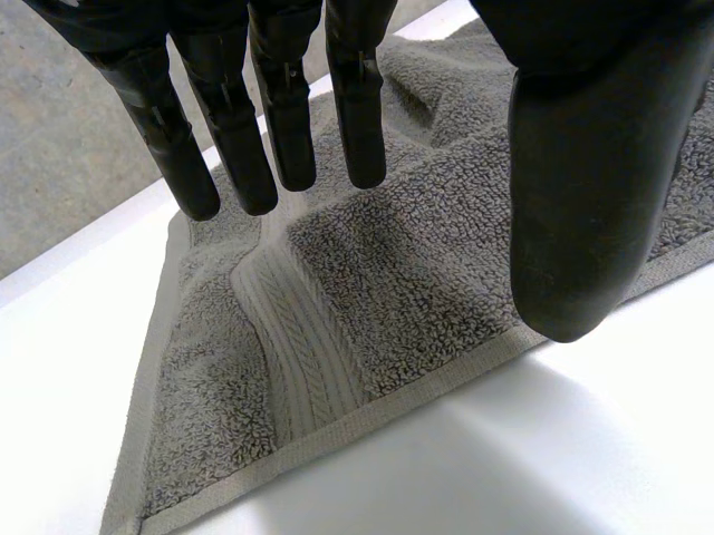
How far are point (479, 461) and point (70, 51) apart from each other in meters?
0.648

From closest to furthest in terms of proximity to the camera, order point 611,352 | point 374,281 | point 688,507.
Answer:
point 688,507 < point 611,352 < point 374,281

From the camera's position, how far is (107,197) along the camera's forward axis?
0.595 metres

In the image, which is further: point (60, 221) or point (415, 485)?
point (60, 221)

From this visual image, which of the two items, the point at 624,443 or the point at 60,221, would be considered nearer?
the point at 624,443

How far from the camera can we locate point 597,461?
4.15 inches

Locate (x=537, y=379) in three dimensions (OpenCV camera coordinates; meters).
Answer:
(0.051, 0.031, 0.124)

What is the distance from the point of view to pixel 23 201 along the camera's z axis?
54.9 centimetres

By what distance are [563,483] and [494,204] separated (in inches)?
3.91

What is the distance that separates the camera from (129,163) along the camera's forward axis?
23.46 inches

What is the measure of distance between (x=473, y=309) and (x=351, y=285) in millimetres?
48

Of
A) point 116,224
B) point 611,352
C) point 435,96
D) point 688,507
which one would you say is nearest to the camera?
point 688,507

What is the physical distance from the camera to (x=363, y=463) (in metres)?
0.126

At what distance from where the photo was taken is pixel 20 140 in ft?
1.737

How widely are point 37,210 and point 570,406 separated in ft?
2.150

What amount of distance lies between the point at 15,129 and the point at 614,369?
2.172ft

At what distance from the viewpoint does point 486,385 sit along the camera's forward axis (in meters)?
0.128

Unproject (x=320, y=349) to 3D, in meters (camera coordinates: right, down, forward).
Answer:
(-0.013, 0.028, 0.156)

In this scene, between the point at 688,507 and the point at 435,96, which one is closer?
the point at 688,507

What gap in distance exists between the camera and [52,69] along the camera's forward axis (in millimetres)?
525

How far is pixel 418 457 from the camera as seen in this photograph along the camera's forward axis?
4.78 inches

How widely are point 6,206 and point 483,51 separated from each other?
58.2cm

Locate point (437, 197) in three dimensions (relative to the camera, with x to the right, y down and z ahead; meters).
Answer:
(0.032, -0.030, 0.177)
